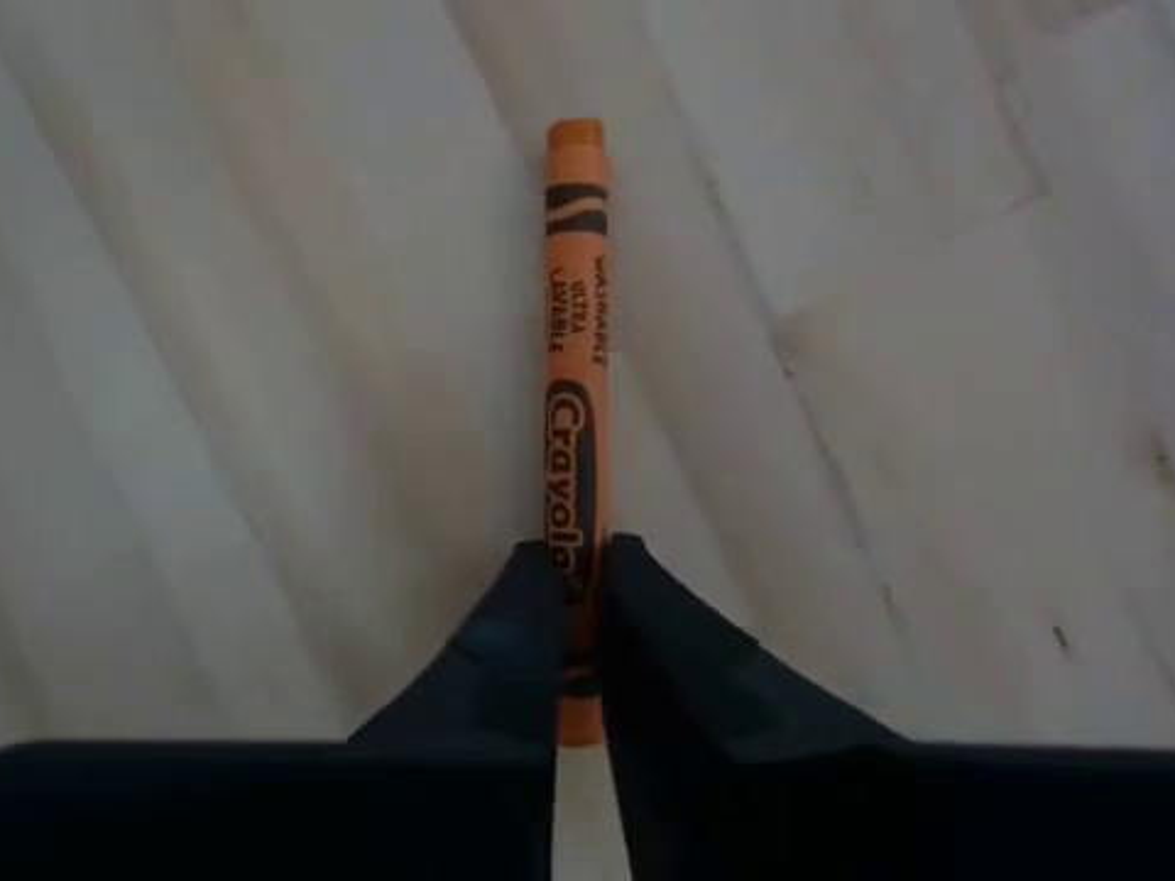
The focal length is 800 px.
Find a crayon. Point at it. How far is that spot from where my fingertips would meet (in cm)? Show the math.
Where the fingertips would meet: pixel (572, 579), depth ~ 10.9 cm
Crayon: pixel (574, 157), depth ~ 10.0 cm
Ahead = object depth - fingertip depth = 10.0 - 10.9 = -0.9 cm
Right of the fingertips ~ -0.1 cm
Down from the fingertips ~ -5.4 cm
Straight-line distance = sqrt(ahead**2 + right**2 + down**2) = sqrt((-0.9)**2 + (-0.1)**2 + (-5.4)**2) = 5.5 cm
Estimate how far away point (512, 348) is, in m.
0.10
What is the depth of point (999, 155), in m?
0.11
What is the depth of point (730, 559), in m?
0.11
